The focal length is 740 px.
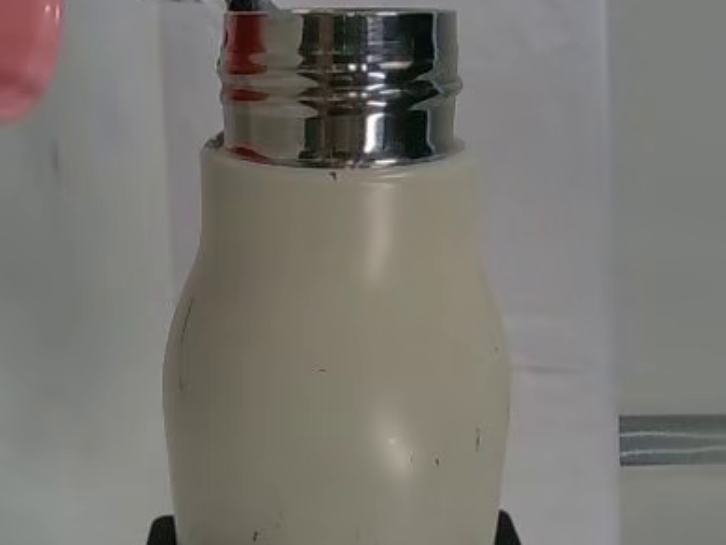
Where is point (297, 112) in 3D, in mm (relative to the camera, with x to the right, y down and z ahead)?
(-10, -24, 113)

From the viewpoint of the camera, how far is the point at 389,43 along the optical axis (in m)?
0.11

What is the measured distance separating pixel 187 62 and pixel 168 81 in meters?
0.02

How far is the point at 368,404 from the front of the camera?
119mm

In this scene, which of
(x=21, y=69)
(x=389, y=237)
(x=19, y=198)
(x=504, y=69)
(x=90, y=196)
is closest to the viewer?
(x=389, y=237)

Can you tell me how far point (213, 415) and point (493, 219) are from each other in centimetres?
42.7

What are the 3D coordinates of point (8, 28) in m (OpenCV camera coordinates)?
(-0.070, -0.048, 0.142)

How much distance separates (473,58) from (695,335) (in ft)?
1.30

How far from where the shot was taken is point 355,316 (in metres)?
0.12

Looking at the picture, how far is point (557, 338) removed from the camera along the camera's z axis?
1.742ft

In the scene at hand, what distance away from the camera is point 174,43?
1.736 ft

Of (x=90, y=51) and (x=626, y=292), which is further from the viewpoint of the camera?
(x=626, y=292)

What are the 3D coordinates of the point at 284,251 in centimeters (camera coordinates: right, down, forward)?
(-1.2, -0.3, 11.5)

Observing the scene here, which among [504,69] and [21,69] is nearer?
[21,69]

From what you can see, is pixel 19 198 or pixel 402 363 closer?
pixel 402 363

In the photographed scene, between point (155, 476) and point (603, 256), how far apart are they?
33.6cm

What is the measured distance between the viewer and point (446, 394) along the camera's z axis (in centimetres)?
12.5

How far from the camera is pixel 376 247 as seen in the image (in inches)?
4.54

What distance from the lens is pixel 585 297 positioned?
0.53m

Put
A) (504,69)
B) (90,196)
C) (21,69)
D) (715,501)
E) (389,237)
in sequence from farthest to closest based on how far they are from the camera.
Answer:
(715,501) → (504,69) → (90,196) → (21,69) → (389,237)

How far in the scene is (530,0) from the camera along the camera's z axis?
0.53m

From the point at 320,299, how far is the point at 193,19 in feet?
1.54

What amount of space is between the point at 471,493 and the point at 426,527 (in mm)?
11
